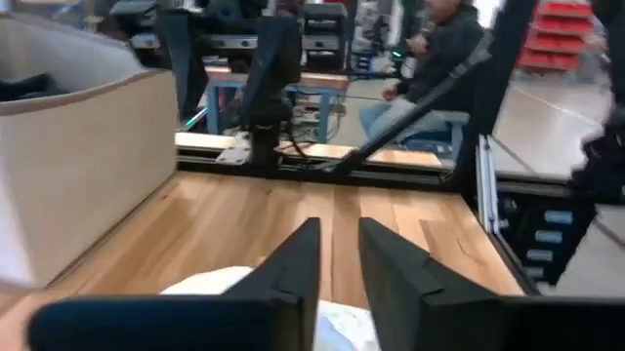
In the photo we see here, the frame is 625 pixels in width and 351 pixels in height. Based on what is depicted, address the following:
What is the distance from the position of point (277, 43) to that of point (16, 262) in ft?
1.088

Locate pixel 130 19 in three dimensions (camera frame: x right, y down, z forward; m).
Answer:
(-0.146, -0.126, 0.248)

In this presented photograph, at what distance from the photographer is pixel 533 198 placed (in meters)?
0.557

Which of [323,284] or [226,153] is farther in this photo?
[226,153]

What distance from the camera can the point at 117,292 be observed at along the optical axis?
33.1 cm

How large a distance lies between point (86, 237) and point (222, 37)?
0.965 ft

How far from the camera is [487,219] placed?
48.6 centimetres

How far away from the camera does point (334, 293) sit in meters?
0.349

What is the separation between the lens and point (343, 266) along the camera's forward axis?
389 mm

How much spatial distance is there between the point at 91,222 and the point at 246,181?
0.241 metres

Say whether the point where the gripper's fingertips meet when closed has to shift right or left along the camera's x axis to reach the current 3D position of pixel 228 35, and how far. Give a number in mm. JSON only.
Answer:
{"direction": "left", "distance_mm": 81}

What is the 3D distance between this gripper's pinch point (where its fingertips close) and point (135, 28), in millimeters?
257

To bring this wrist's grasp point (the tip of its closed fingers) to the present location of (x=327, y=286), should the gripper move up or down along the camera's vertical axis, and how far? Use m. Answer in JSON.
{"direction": "down", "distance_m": 0.103}

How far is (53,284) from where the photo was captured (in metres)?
0.336

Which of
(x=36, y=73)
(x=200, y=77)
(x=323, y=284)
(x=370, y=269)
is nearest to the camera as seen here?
(x=370, y=269)

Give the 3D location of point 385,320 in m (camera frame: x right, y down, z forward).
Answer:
(0.017, 0.035, 0.077)

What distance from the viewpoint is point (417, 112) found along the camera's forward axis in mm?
498

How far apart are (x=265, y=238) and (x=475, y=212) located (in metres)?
0.346

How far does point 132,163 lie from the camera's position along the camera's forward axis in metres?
0.435

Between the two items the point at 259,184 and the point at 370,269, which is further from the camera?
the point at 259,184

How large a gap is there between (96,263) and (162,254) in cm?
7.1

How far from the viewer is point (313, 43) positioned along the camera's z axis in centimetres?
26.3

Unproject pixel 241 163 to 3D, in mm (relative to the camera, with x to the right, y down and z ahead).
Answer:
(-134, -27, 580)

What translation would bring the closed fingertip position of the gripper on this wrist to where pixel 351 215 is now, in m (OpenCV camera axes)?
(0.045, 0.039, 0.377)

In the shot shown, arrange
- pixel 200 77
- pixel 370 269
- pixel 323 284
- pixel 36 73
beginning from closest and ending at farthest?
pixel 370 269 < pixel 200 77 < pixel 323 284 < pixel 36 73
